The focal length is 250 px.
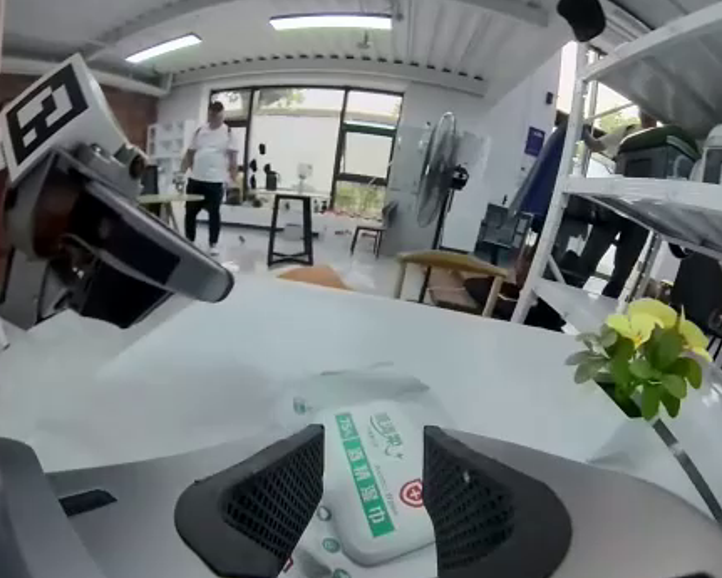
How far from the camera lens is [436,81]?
3071mm

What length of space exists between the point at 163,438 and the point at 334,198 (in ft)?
14.142

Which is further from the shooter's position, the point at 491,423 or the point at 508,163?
the point at 508,163

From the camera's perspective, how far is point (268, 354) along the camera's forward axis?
10.14 inches

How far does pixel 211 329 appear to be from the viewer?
0.286m

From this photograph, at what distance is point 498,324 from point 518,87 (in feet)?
15.217

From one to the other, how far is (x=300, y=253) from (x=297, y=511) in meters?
2.841

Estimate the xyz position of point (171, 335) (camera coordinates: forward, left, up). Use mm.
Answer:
(261, 227, -53)

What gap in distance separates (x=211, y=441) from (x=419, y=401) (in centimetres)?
16.0

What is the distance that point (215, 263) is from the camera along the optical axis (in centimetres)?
14.8

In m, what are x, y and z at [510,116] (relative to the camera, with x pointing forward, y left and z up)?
(3.134, -2.241, 2.694)

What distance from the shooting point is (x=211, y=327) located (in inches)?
11.40

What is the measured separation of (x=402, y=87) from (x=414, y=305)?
4.271m

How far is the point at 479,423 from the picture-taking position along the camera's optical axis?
20.1 cm

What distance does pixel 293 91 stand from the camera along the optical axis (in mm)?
3643

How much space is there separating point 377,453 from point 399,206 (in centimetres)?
362.8

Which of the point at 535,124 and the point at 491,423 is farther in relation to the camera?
the point at 535,124

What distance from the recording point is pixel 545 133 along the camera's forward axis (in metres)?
3.128

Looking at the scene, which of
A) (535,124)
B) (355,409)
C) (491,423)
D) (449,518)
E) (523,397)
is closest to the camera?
(449,518)

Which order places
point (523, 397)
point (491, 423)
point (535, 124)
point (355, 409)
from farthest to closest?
point (535, 124) → point (523, 397) → point (491, 423) → point (355, 409)

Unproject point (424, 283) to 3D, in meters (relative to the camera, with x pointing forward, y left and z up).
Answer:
(1.874, -0.482, 0.041)

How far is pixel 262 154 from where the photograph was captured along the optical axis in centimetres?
401.8

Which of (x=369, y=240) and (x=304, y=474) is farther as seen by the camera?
(x=369, y=240)
